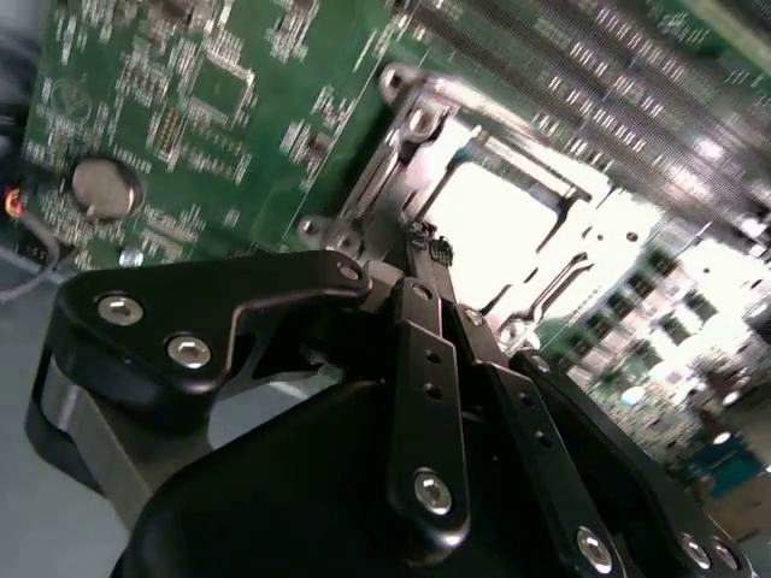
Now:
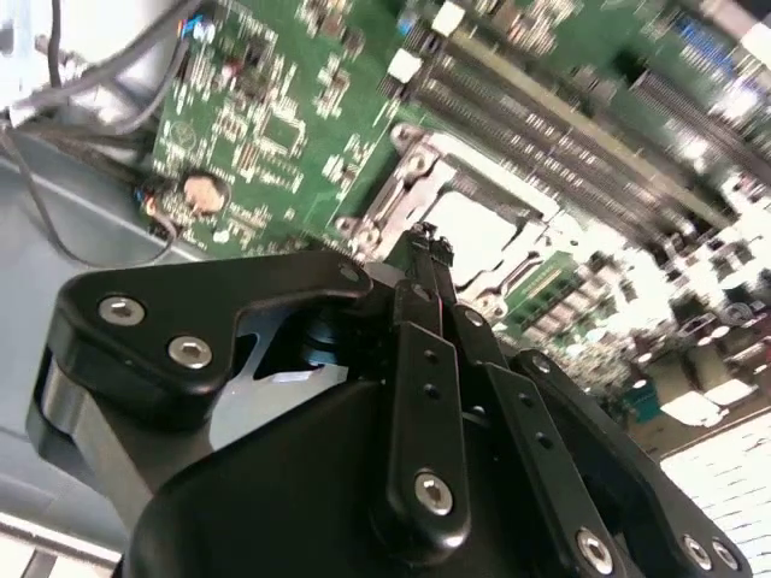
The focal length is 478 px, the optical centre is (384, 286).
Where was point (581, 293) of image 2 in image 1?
[640, 311]
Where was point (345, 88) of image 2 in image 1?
[312, 13]
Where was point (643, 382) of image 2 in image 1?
[726, 435]
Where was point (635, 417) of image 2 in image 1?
[709, 487]
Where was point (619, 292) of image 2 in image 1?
[687, 308]
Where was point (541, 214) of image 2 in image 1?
[589, 196]
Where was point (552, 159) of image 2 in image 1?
[604, 112]
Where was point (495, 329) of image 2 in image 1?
hidden
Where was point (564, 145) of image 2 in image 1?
[621, 88]
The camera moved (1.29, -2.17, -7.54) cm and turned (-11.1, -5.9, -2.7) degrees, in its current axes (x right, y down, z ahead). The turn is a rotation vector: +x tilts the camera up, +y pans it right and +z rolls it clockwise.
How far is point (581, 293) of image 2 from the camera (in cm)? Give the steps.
Match in image 1: (640, 311)
Lens distortion: small
With the camera's turn undone = (640, 311) rotated by (11.1, 5.9, 2.7) degrees = (710, 231)
Shift in x = 710 - 581 = 129 px
Pixels from centre = 710 - 384 = 326 px
Depth = (focal length * move right - pixels from centre * move ahead) / shift = (478 * 1.29 - 326 * (-7.54)) / 129 = (616.62 - (-2458.04)) / 129 = 3074.66 / 129 = 23.8 cm
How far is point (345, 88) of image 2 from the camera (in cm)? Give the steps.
Match in image 1: (312, 13)
Lens distortion: small
With the camera's turn undone = (312, 13) rotated by (11.1, 5.9, 2.7) degrees = (372, -126)
Shift in y = -126 - 88 = -214 px
Pixels from centre = -126 - 286 = -412 px
Depth = (focal length * move down - pixels from centre * move ahead) / shift = (478 * (-2.17) - (-412) * (-7.54)) / (-214) = (-1037.26 - 3106.48) / (-214) = -4143.74 / (-214) = 19.4 cm
